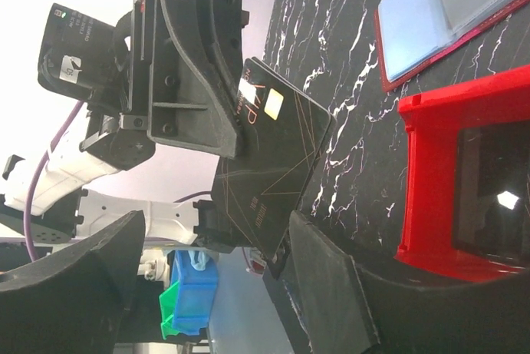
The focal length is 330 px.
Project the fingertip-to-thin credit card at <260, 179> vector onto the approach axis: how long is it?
0.9 centimetres.

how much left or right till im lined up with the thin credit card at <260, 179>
1.9 centimetres right.

